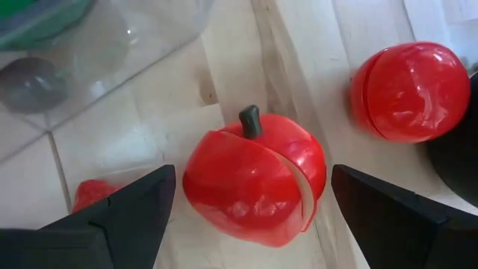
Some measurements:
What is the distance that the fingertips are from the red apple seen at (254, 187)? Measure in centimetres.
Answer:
About 2.2 centimeters.
